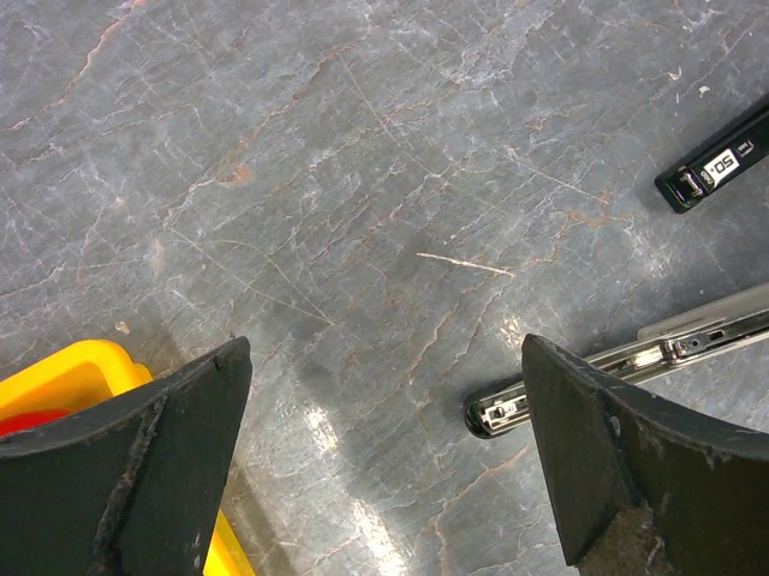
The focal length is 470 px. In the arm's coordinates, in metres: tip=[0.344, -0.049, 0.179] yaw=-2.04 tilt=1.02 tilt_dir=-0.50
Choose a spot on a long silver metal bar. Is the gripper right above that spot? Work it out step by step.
Long silver metal bar: pixel (733, 323)
Spot straight below the gripper: (377, 356)
Gap right in the image ≈ 0.238 m
Gap up in the image ≈ 0.019 m
Image right, in the arm's axes = (cos(yaw), sin(yaw)) = (cos(-2.04), sin(-2.04)) = (-0.452, -0.892)
Image up, in the arm's axes = (-sin(yaw), cos(yaw)) = (0.892, -0.452)
Move = gap right * image right + gap up * image up = 0.238 * (-0.452, -0.892) + 0.019 * (0.892, -0.452) = (-0.091, -0.221) m
Target = tip + move = (0.344, -0.049) + (-0.091, -0.221) = (0.253, -0.270) m
Distance to move = sqrt((-0.091)^2 + (-0.221)^2) = 0.239 m
Lined up (within 0.02 m)? 0.239 >= 0.02, so no
